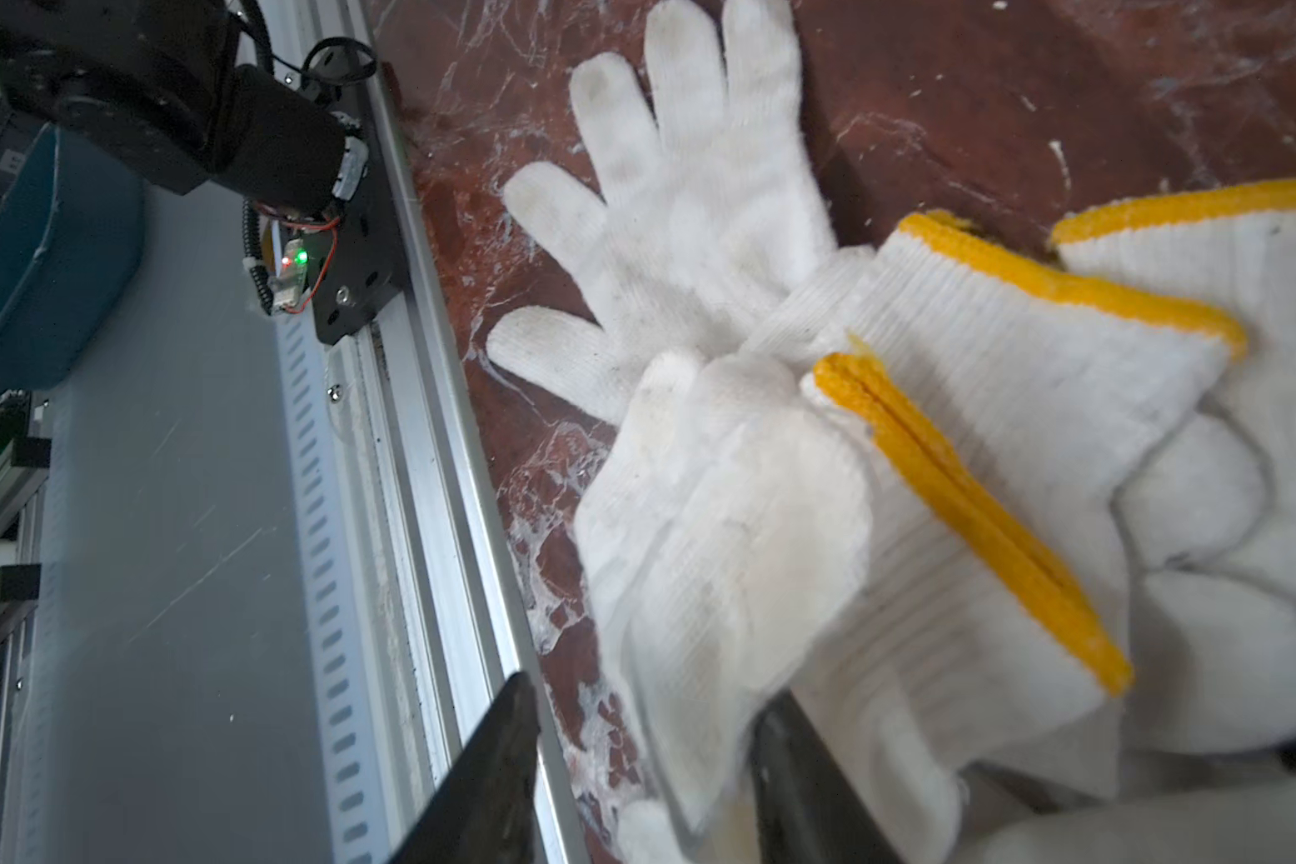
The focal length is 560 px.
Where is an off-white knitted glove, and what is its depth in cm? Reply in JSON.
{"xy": [703, 234], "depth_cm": 18.9}
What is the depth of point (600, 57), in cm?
24.7
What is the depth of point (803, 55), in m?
0.20
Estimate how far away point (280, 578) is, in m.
0.30
